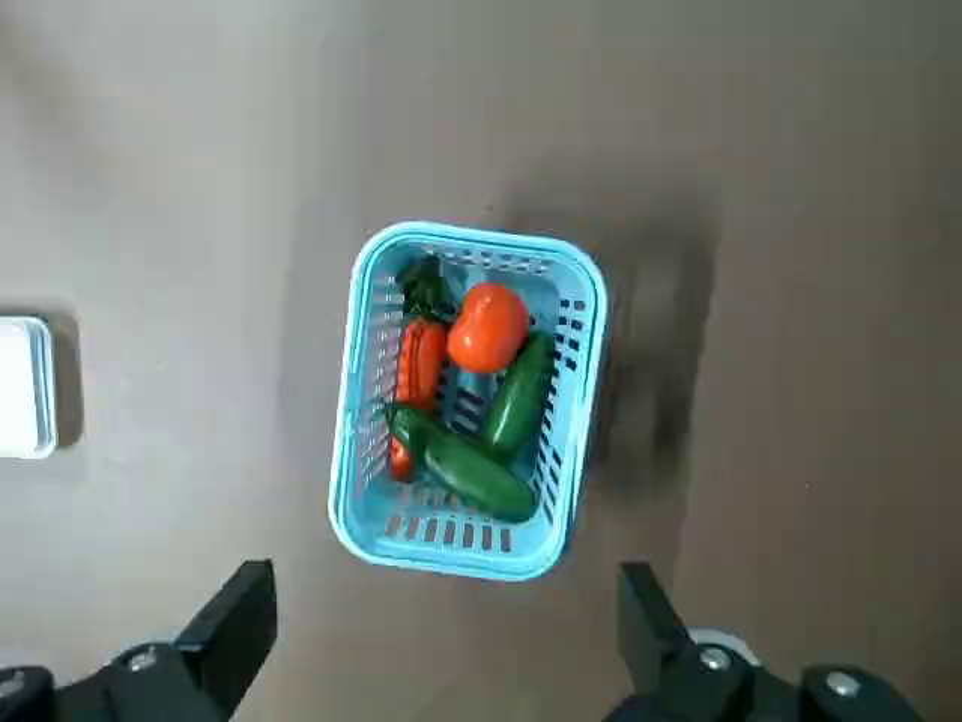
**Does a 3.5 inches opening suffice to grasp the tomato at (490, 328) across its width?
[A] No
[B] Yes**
B

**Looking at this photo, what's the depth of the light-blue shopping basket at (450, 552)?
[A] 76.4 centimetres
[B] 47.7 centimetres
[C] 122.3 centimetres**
B

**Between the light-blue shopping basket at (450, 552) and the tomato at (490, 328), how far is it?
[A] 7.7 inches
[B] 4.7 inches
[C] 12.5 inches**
A

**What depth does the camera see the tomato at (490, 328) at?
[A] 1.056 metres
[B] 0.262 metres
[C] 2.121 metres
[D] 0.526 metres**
D

